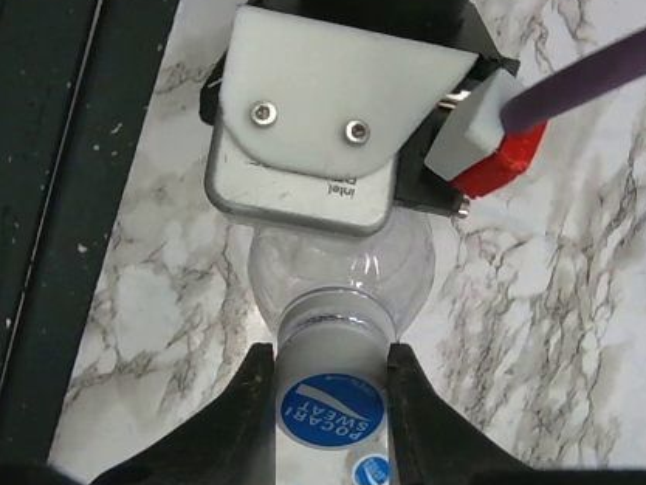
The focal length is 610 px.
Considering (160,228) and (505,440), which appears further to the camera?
(505,440)

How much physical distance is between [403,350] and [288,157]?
4.9 centimetres

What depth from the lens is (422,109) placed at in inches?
5.18

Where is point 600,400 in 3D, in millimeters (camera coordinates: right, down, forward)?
(207, 118, 434)

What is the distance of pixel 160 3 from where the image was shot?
1.098 feet

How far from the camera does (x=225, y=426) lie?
9.3 centimetres

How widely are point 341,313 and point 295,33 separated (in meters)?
0.065

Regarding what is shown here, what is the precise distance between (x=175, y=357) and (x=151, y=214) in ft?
0.289

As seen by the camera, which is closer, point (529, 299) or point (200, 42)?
point (200, 42)

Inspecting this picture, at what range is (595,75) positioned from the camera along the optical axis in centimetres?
9.8

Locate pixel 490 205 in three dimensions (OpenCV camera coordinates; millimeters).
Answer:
(107, -24, 386)

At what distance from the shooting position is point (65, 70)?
13.12 inches

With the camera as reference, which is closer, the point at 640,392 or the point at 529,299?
the point at 529,299

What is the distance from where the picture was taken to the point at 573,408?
43.1 centimetres

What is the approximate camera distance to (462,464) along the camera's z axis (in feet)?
0.246

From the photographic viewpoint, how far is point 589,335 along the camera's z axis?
0.420m

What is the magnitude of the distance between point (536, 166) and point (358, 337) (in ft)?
0.933

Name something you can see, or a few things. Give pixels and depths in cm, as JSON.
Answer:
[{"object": "loose blue cap", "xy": [371, 471], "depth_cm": 39.6}, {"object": "blue-topped cap", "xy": [335, 408], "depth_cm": 13.7}]
